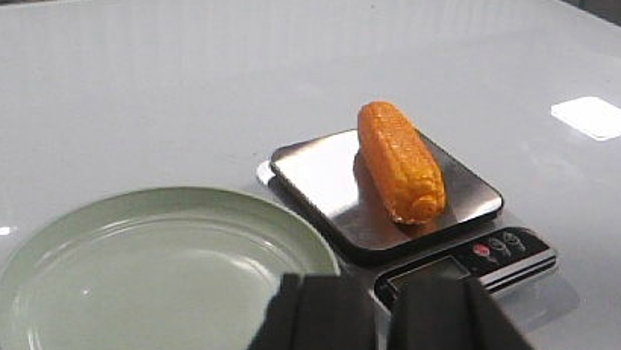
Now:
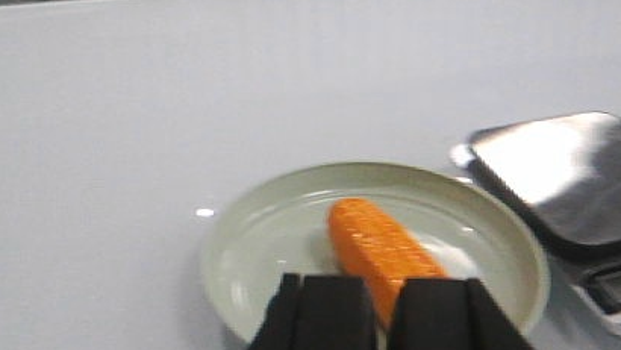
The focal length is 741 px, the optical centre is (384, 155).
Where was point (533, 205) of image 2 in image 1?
[330, 217]
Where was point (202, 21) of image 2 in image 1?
out of view
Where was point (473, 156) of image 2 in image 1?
[275, 173]
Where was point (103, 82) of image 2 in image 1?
out of view
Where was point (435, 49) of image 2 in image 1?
[241, 63]
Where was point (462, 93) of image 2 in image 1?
[268, 107]
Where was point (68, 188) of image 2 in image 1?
out of view
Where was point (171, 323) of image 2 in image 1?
out of view
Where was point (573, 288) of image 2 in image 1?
[365, 292]
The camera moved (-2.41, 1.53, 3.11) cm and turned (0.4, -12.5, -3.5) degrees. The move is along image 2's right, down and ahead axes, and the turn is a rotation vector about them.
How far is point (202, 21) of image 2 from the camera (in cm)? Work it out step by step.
In image 1: out of view, so can't triangulate
Estimated depth ≈ 79.3 cm
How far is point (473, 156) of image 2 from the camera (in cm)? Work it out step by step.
In image 1: (275, 173)
Lens distortion: small
Corrected for the turn = (275, 173) rotated by (-0.4, 12.5, 3.5) degrees = (436, 176)
Parallax in x = 436 - 473 = -37 px
Pixels from centre = 436 - 384 = 52 px
Depth = (focal length · move right - pixels from centre · move ahead) / parallax = (741 · (-2.41) - 52 · 3.11) / (-37) = (-1785.81 - 161.72) / (-37) = -1947.53 / (-37) = 52.6 cm
